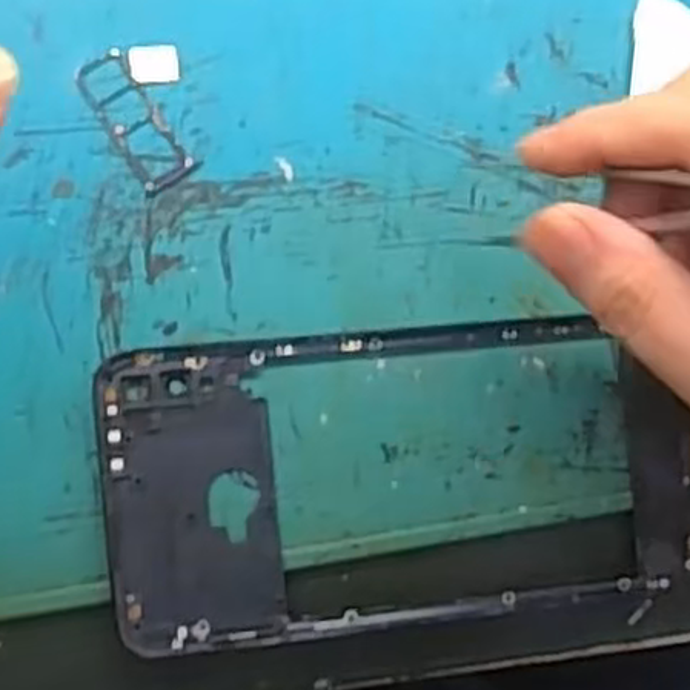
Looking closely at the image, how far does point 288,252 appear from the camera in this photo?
1.005 feet

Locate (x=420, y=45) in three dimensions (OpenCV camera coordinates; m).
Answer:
(0.022, -0.087, 0.314)

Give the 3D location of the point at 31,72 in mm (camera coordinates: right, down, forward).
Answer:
(-86, -74, 298)

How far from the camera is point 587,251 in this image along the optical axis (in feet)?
0.767

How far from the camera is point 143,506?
295mm

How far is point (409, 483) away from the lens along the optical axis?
30.9cm

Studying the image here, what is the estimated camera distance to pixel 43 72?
0.299 metres

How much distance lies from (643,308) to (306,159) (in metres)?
0.118

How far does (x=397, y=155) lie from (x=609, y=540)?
0.430 ft

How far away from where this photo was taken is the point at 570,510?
0.315 meters

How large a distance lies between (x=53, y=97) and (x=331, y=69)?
78 millimetres

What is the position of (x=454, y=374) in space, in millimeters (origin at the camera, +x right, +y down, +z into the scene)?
(32, 9, 312)

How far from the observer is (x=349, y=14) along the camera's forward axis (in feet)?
1.022

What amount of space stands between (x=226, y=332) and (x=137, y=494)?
52 mm

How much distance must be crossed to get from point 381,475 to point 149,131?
11.7 cm

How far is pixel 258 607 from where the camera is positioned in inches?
11.76

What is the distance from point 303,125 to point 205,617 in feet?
0.469

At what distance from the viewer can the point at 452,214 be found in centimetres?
31.4
